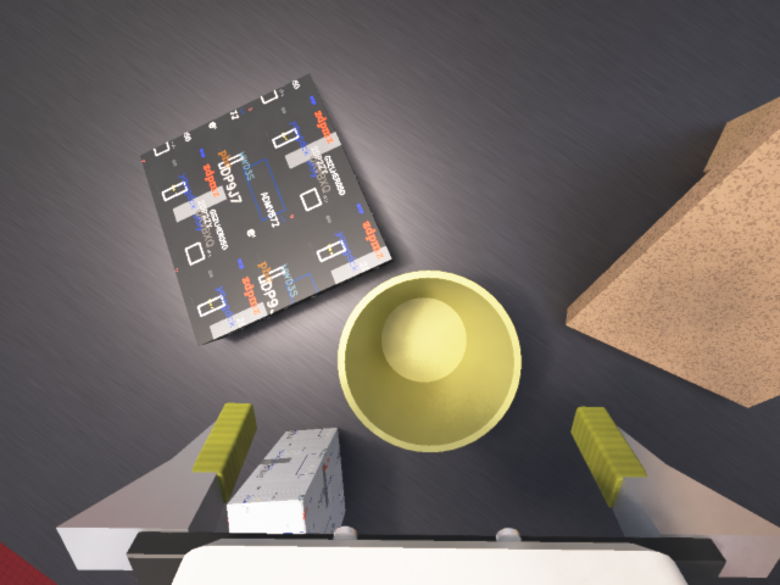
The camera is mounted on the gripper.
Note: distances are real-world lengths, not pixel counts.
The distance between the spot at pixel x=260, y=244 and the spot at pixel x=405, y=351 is 11.3 cm.
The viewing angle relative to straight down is 3°.
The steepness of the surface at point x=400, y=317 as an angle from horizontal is 0°.
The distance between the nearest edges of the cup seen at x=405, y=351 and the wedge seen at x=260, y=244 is 1.6 cm.
